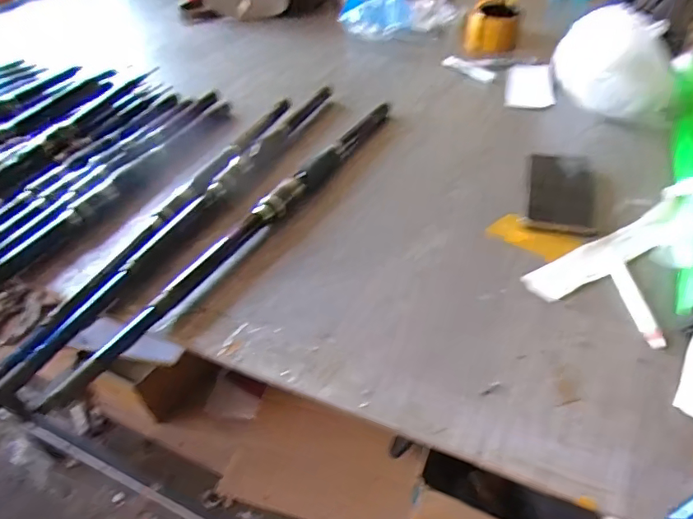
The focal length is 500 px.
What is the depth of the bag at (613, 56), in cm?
70.3
